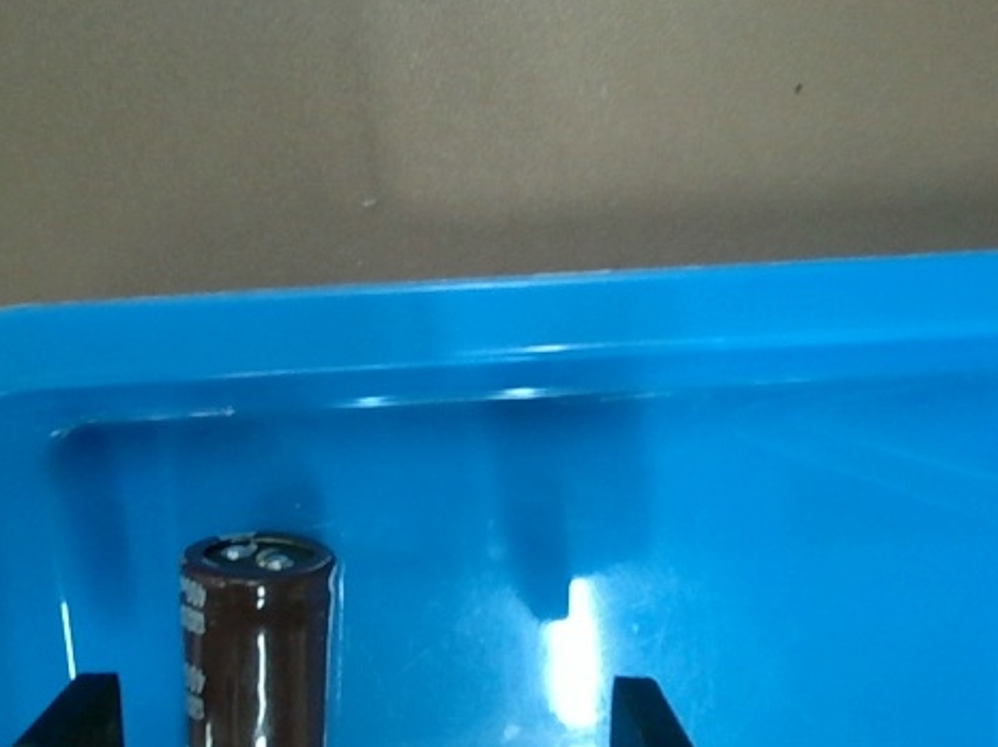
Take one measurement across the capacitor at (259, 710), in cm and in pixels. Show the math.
Physical size ~ 2.6 cm
Edge pixels: (187, 710), (325, 710)
Apparent size = 325 - 187 = 138 px
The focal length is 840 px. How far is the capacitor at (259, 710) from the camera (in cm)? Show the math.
Distance from the camera = focal length * physical size / apparent size = 840 * 2.6 / 138 = 15.8 cm
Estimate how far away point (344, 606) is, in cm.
17.8
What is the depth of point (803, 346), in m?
0.143
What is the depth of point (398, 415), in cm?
17.2
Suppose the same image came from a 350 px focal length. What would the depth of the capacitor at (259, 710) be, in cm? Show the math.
Distance from the camera = focal length * physical size / apparent size = 350 * 2.6 / 138 = 6.6 cm
